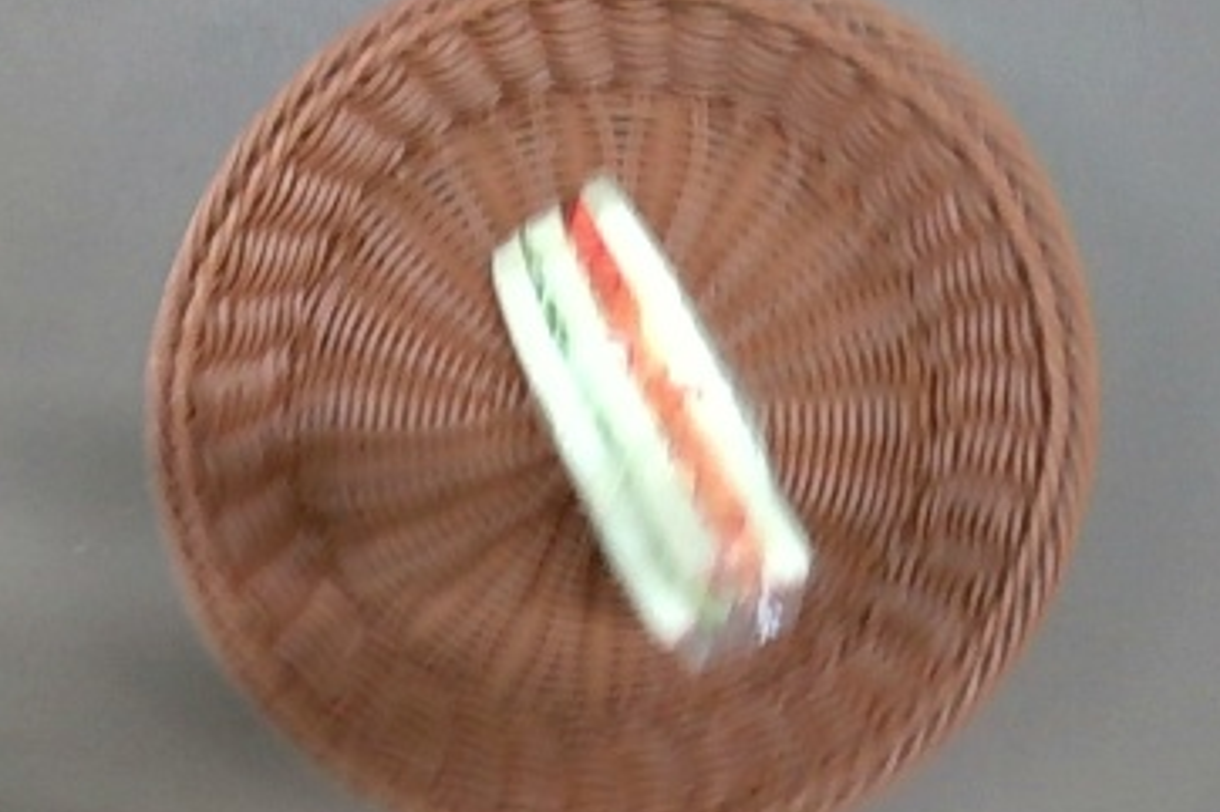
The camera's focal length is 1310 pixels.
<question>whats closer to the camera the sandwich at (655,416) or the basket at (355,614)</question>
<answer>The sandwich</answer>
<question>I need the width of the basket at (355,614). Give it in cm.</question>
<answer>28.9 cm</answer>
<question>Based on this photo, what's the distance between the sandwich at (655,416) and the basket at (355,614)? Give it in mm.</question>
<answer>150 mm</answer>
